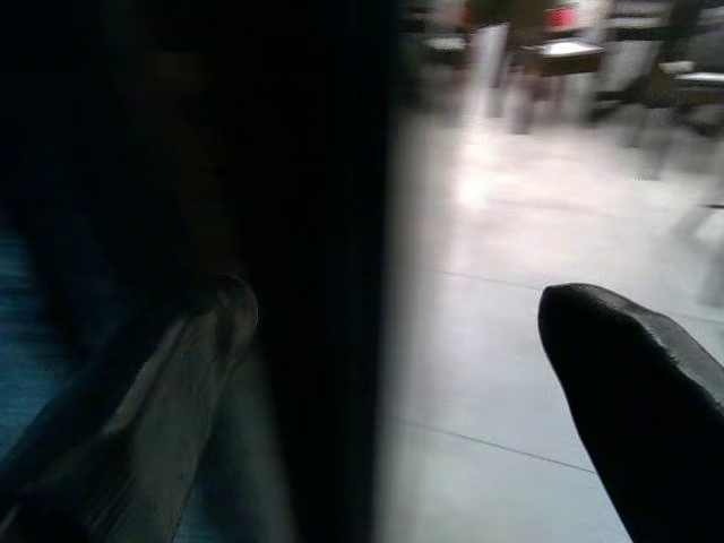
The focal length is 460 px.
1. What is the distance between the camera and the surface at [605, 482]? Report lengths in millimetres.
about 79 millimetres
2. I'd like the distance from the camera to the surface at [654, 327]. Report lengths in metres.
about 0.072 metres
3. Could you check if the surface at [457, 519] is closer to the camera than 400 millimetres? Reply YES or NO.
NO
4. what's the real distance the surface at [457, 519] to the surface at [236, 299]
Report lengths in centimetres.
about 89.0 centimetres
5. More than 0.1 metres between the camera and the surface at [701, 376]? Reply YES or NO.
NO
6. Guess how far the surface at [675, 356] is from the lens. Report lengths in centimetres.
about 6.5 centimetres
